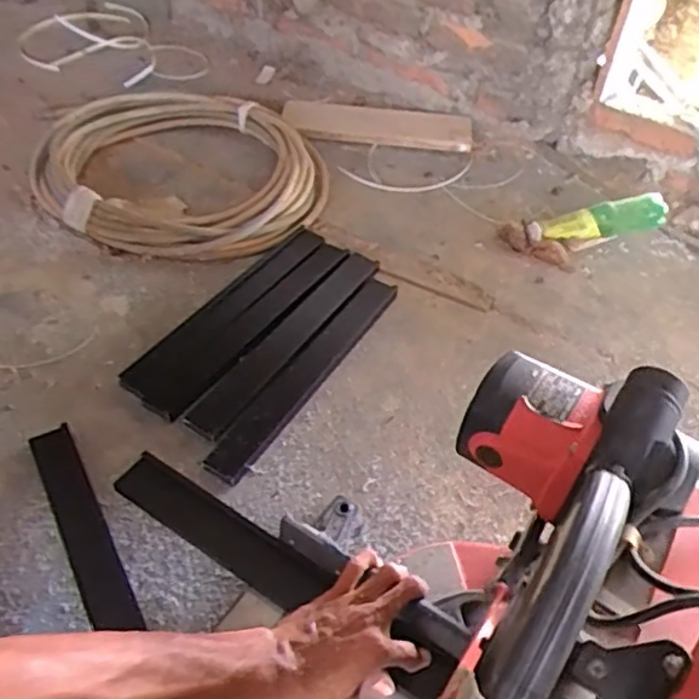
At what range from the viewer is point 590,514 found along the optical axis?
14.76 inches

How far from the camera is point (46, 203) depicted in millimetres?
1060

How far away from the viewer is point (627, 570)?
1.539 ft

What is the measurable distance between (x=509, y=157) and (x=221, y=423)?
75.0 centimetres

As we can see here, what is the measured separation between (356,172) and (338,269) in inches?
10.83

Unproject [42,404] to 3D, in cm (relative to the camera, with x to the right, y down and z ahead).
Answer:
(-36.9, 6.6, 84.1)

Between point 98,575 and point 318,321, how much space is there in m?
0.41

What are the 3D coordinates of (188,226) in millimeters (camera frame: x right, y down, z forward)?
(-234, -178, 1013)

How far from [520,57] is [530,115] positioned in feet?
0.36

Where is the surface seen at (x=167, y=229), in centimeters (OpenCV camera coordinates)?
(-26.3, -17.4, 101.0)

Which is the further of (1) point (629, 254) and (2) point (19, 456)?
(1) point (629, 254)

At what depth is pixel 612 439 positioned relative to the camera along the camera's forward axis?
18.58 inches

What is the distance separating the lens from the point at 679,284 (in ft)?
3.44

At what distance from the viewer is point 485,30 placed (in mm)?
1170

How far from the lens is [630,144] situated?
3.928 ft

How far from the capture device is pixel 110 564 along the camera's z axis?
0.70 m

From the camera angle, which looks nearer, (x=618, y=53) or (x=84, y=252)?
(x=84, y=252)

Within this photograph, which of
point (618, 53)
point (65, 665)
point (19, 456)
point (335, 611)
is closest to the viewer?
point (65, 665)

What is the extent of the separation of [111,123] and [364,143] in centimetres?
43.0

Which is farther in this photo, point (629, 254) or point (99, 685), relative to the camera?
point (629, 254)

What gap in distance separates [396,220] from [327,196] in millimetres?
115

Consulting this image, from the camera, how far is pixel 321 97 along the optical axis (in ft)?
4.28

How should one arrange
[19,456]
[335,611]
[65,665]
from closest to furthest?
1. [65,665]
2. [335,611]
3. [19,456]
